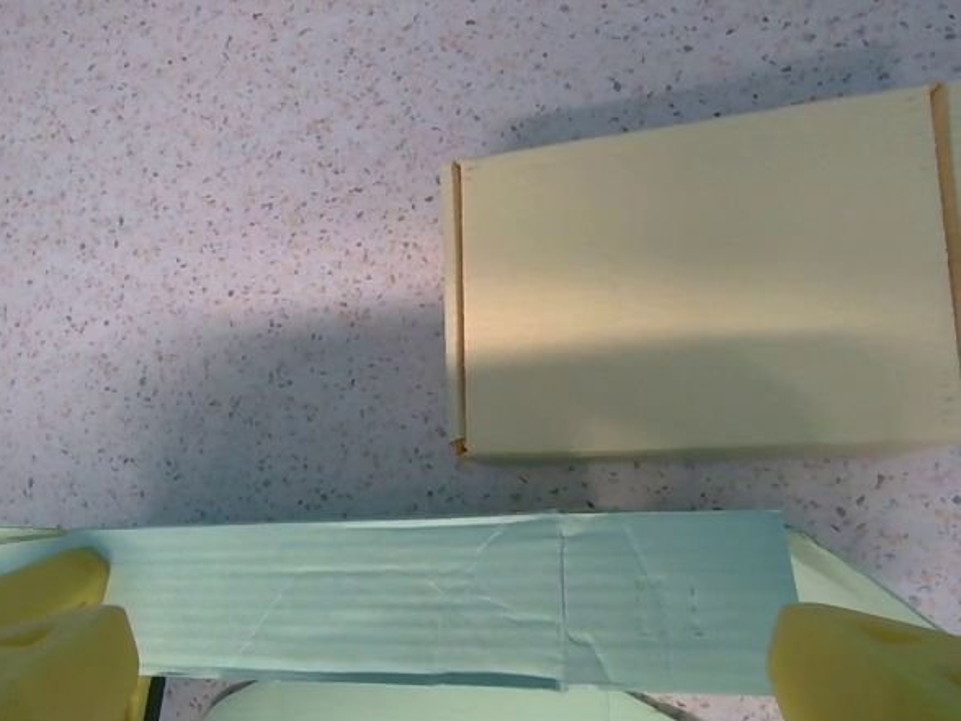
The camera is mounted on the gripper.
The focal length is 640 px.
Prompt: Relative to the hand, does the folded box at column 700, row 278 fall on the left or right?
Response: right

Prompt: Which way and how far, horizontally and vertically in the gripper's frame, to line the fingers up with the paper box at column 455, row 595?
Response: right by 2 mm; down by 30 mm

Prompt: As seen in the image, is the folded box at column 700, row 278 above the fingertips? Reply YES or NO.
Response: YES

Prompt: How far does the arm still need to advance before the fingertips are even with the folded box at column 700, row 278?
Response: around 122 mm

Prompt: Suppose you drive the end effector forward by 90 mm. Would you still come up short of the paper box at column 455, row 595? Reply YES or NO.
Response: NO

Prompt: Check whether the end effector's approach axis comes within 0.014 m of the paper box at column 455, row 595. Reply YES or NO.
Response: NO

